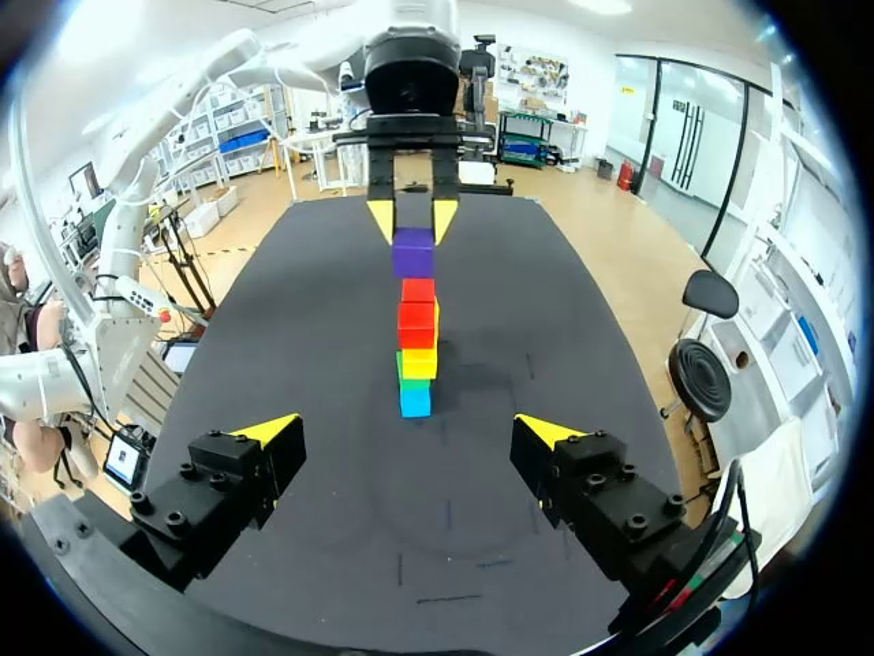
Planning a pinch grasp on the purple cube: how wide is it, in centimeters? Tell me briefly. About 3.0 cm.
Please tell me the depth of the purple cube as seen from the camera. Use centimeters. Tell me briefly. Roughly 21.5 cm from the viewpoint.
